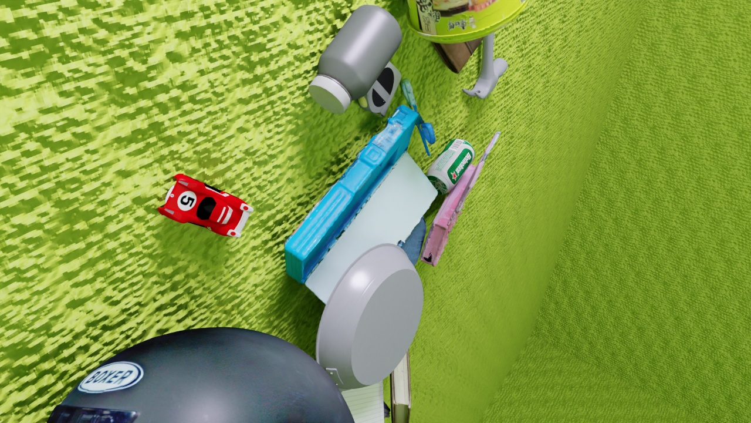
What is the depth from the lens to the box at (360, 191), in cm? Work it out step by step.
Edge pixels: (430, 124), (298, 282)
Real size parallel to the image plane ≈ 26.4 cm
Size in pixels = √((430 − 298)² + (282 − 124)²) = 206 px
Focal length ≈ 540 px
Depth = focal length × real size ÷ size in pixels = 540 × 26.4 ÷ 206 = 69.2 cm
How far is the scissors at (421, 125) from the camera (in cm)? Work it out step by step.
Edge pixels: (401, 80), (430, 154)
Real size parallel to the image plane ≈ 10.8 cm
Size in pixels = √((430 − 401)² + (154 − 80)²) = 79 px
Depth = focal length × real size ÷ size in pixels = 540 × 10.8 ÷ 79 = 73.8 cm
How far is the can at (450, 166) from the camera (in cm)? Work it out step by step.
Edge pixels: (469, 142), (435, 188)
Real size parallel to the image plane ≈ 9.7 cm
Size in pixels = √((469 − 435)² + (188 − 142)²) = 57 px
Depth = focal length × real size ÷ size in pixels = 540 × 9.7 ÷ 57 = 91.9 cm
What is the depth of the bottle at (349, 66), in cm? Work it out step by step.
Edge pixels: (369, 4), (370, 111)
Real size parallel to the image plane ≈ 11.0 cm
Size in pixels = √((370 − 369)² + (111 − 4)²) = 107 px
Depth = focal length × real size ÷ size in pixels = 540 × 11.0 ÷ 107 = 55.5 cm
